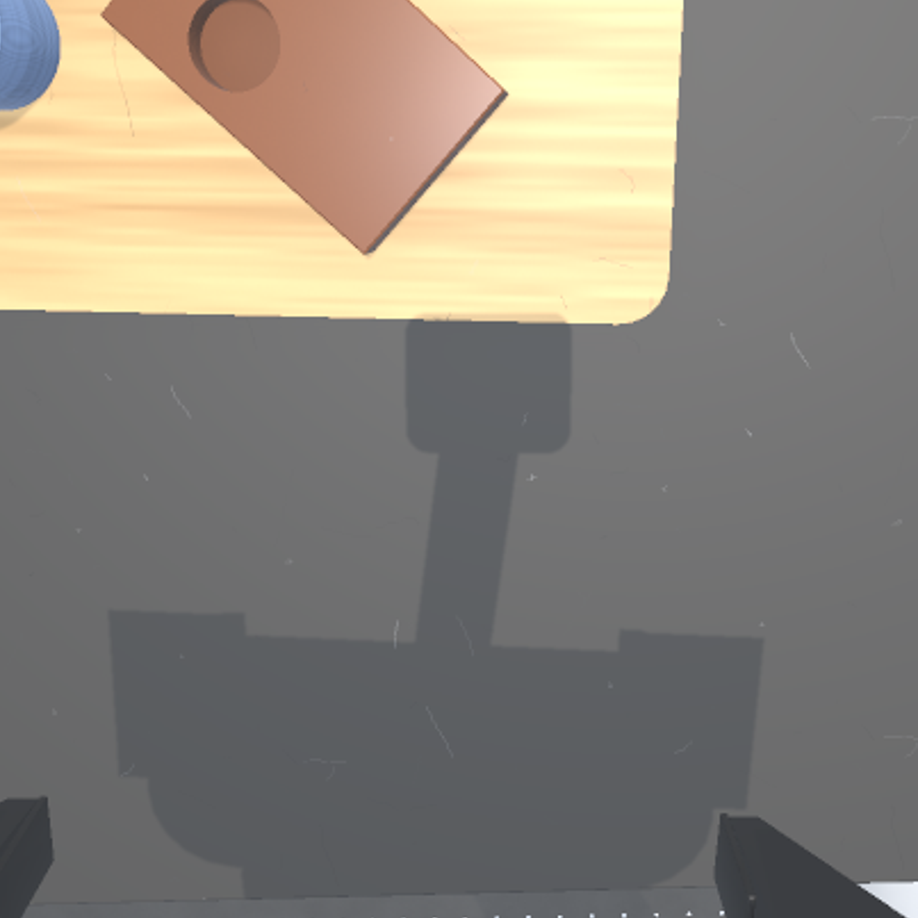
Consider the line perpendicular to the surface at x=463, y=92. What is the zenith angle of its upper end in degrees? 0°
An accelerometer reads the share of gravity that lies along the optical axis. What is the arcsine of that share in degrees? 73°
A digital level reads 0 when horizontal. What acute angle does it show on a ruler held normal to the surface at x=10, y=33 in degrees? 1°
